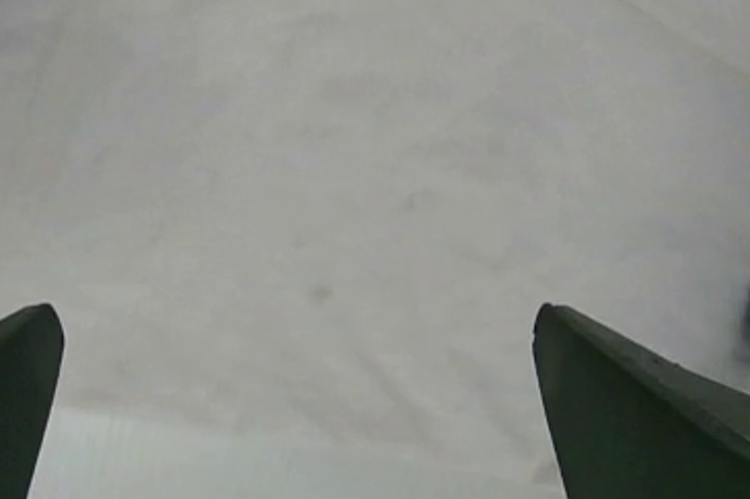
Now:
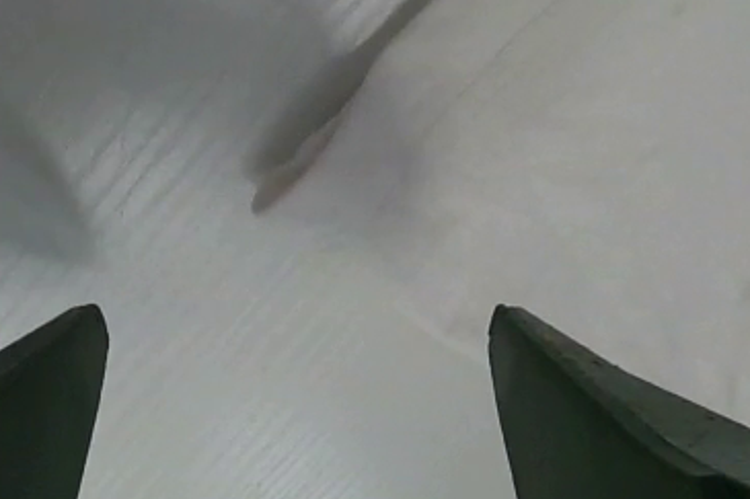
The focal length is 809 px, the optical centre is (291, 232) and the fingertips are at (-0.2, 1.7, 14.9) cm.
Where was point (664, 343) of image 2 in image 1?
[276, 355]
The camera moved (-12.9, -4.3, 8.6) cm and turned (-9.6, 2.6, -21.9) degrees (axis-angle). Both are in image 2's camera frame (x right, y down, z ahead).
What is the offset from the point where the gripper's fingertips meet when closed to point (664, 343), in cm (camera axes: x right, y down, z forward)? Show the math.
In image 1: (276, 355)
Lens distortion: small
Without the rotation = (276, 355) rotated by (9.6, -2.6, 21.9) degrees = (221, 201)
Parallax in x = 221 − 664 = -443 px
Pixels from centre = 221 − 291 = -70 px
Depth = (focal length × move right − pixels from centre × move ahead) ÷ parallax = (809 × (-12.9) − (-70) × 8.6) ÷ (-443) = (-10436.1 − (-602)) ÷ (-443) = -9834.1 ÷ (-443) = 22.2 cm
Right of the camera = (x − centre x) × depth ÷ focal length = (664 − 291) × 22.2 ÷ 809 = 10.2 cm
Down from the camera = (y − centre y) × depth ÷ focal length = (343 − 232) × 22.2 ÷ 809 = 3.0 cm
Offset = (right, down, depth) − fingertips = (10.2, 3.0, 22.2) − (-0.2, 1.7, 14.9) = (10.4, 1.3, 7.3) cm
Between the fingers? no
